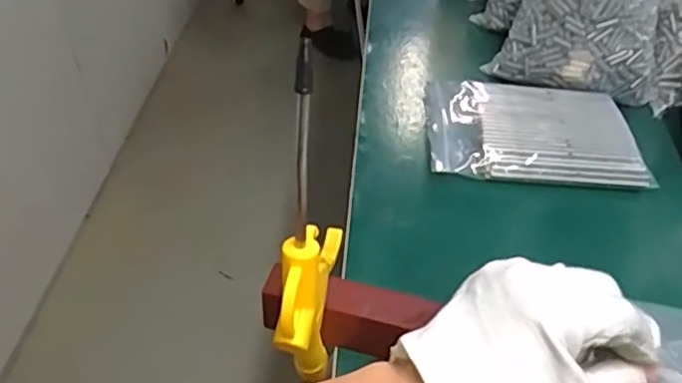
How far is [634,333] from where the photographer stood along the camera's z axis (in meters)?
0.252

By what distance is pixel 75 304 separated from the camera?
1.551m

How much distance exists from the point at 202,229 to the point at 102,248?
0.826ft

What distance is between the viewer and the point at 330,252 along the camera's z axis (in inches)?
17.34

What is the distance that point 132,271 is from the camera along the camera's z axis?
1.594 meters

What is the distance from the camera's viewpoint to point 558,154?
1.784ft

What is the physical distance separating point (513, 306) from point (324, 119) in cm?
190.3

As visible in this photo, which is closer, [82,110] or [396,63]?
[396,63]

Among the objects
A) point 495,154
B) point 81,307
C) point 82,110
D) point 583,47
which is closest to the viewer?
point 495,154

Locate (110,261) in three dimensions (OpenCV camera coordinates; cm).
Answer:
(-58.2, 17.7, 158.1)

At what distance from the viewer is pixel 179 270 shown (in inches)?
63.97

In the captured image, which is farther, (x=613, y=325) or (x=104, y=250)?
(x=104, y=250)

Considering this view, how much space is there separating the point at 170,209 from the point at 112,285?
0.238m

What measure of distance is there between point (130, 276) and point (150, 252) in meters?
0.077

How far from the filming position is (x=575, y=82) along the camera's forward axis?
0.627 meters

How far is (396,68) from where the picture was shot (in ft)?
2.199

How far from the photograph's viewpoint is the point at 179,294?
1615 mm

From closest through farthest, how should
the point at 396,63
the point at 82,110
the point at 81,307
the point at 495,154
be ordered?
the point at 495,154, the point at 396,63, the point at 82,110, the point at 81,307

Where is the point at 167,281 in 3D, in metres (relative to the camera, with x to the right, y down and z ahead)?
(-0.448, 0.232, 1.614)

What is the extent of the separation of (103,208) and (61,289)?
22.1 cm

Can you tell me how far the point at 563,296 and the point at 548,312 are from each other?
13 mm

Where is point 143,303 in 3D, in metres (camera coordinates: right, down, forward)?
(-0.503, 0.285, 1.595)

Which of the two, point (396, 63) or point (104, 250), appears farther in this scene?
point (104, 250)
